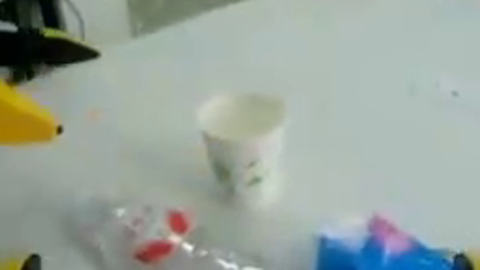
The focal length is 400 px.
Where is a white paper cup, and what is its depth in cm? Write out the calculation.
Pixel: (240, 122)
Edge pixels: (240, 94), (240, 203)
Apparent size = 203 - 94 = 109 px
True size ~ 9.2 cm
Distance from the camera = focal length * true size / apparent size = 400 * 9.2 / 109 = 33.8 cm
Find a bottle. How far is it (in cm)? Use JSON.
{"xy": [145, 244], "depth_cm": 23.6}
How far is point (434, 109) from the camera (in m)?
0.45
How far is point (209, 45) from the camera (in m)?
0.65
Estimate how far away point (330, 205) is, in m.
0.33
